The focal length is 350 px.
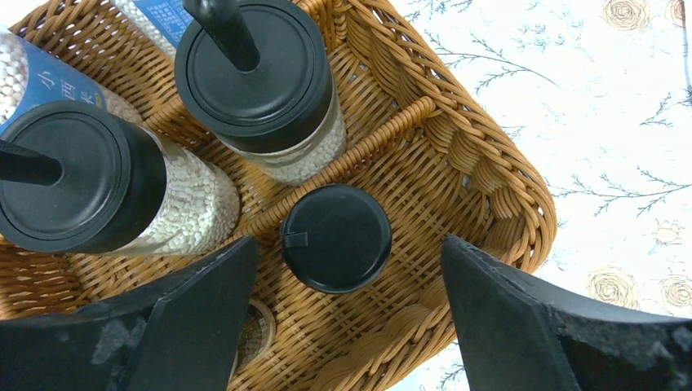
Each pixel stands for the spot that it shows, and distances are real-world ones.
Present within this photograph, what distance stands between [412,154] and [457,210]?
1.92 inches

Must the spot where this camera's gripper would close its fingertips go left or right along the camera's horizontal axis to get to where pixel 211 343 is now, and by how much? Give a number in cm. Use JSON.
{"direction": "left", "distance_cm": 3.9}

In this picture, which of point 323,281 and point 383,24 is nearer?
point 323,281

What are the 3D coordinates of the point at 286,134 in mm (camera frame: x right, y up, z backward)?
(-26, 27, -145)

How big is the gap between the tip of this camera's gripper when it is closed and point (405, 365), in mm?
70

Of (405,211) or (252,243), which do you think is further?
(405,211)

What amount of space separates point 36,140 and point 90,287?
0.475ft

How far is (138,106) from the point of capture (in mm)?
259

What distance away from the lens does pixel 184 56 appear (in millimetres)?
140

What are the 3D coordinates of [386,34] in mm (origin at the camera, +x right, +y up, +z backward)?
(21, 95, -202)

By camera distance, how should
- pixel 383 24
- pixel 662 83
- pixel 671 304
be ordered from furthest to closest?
pixel 662 83, pixel 671 304, pixel 383 24

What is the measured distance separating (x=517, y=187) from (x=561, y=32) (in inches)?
6.20

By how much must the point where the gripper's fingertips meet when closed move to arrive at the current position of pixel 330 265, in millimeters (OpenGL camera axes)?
(-6, -7, 18)

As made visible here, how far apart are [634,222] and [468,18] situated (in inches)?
7.28

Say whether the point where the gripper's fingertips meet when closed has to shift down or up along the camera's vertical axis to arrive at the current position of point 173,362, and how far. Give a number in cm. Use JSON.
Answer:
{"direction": "down", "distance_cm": 1.9}

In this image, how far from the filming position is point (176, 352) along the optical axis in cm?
8.2

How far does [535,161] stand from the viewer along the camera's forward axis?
243 mm

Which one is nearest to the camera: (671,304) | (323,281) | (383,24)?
(323,281)

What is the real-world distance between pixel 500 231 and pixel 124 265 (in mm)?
249

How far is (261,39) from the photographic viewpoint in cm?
13.8

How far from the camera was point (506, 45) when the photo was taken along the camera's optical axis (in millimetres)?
258

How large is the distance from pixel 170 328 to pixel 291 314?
159 millimetres

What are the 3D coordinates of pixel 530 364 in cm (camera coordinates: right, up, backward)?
(3.9, -3.5, -7.5)

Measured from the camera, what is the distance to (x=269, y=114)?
0.453 feet

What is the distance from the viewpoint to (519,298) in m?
0.08

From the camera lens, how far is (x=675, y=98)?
24.4 cm

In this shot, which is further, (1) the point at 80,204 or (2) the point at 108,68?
(2) the point at 108,68
